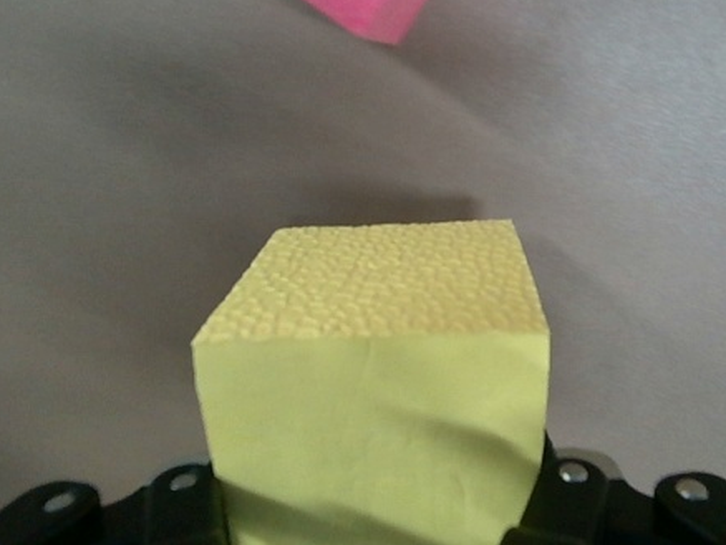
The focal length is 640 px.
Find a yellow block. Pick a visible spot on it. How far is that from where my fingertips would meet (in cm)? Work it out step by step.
Where the fingertips would meet: pixel (396, 411), depth ~ 16.4 cm
Yellow block: pixel (373, 358), depth ~ 10.2 cm
Forward = object depth - fingertip depth = 10.2 - 16.4 = -6.2 cm
Right of the fingertips ~ 0.1 cm
Down from the fingertips ~ -3.1 cm
Distance = sqrt(forward**2 + right**2 + down**2) = sqrt((-6.2)**2 + 0.1**2 + (-3.1)**2) = 6.9 cm
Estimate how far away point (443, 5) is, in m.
0.169
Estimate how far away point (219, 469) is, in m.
0.109
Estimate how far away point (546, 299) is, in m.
0.182
